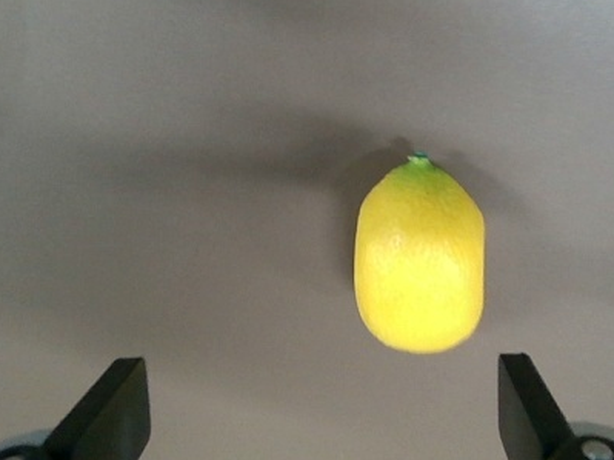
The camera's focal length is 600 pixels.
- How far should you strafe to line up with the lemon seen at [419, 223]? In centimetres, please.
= right: 3.4
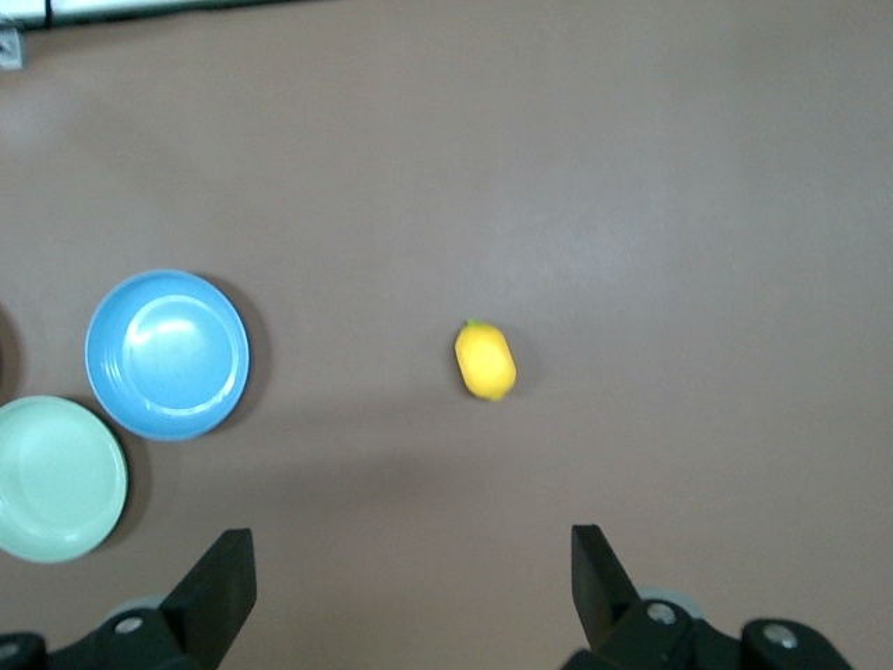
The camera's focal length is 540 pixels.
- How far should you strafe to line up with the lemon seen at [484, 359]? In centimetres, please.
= right: 5.1
